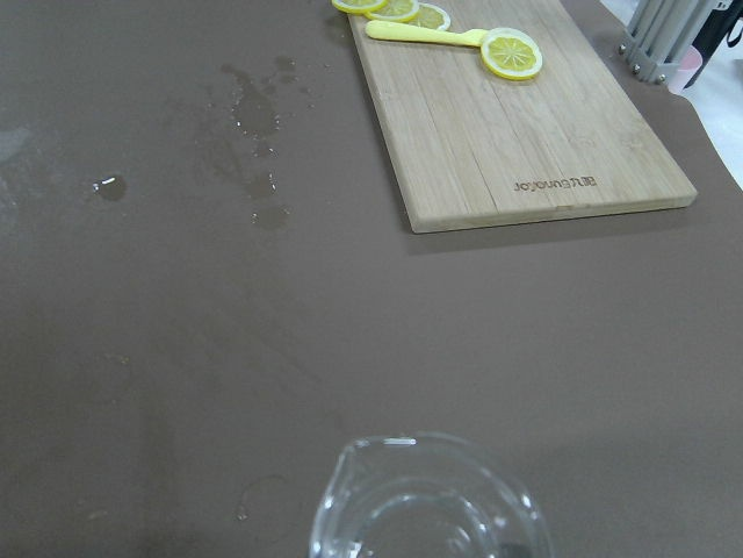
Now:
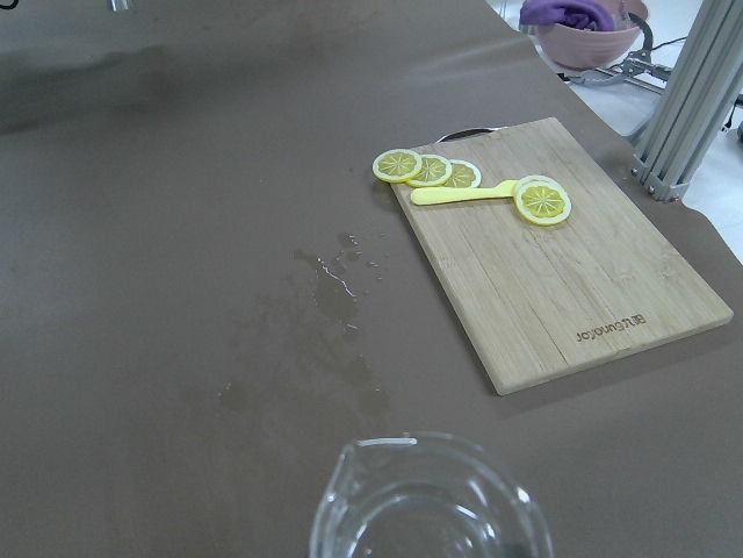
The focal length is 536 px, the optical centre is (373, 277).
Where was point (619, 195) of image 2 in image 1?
[599, 66]
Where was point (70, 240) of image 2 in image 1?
out of view
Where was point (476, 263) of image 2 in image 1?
[422, 101]
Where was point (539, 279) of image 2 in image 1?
[488, 127]
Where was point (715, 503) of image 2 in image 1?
[630, 372]
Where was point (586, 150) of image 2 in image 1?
[575, 24]
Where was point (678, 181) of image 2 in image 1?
[666, 60]
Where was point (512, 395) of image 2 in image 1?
[428, 235]
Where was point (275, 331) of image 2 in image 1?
[178, 134]
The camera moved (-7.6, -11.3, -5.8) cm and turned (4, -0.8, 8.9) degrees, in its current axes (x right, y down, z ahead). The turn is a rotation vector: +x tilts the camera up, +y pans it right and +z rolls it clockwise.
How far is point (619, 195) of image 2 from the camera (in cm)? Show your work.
Same point in image 1: (599, 66)
Lens distortion: small
Without the rotation = (599, 66) rotated by (-4, 0.8, -8.9) degrees = (570, 75)
Disparity in y = 75 - 195 = -120 px
Pixels from centre = 75 - 277 = -202 px
Depth = (focal length * move down - pixels from centre * move ahead) / disparity = (536 * (-11.3) - (-202) * (-5.8)) / (-120) = (-6056.8 - 1171.6) / (-120) = -7228.4 / (-120) = 60.2 cm
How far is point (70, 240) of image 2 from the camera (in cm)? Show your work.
Same point in image 1: out of view, so can't triangulate
Depth by eye: about 59.2 cm
